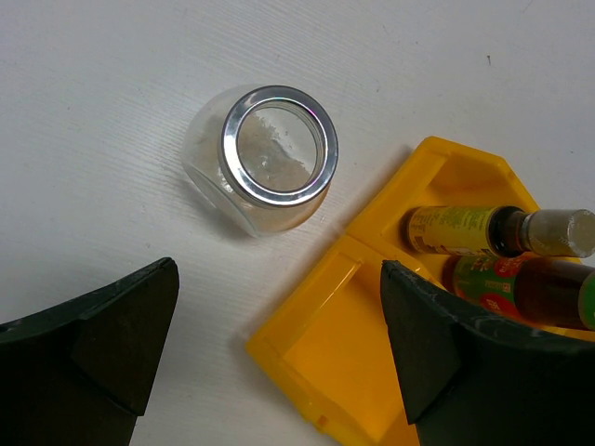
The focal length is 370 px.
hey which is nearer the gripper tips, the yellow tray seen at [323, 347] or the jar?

the jar

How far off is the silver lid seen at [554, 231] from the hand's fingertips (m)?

0.168 m

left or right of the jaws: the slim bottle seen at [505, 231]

right

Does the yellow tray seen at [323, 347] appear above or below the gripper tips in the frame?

below

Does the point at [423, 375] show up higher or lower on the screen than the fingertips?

lower

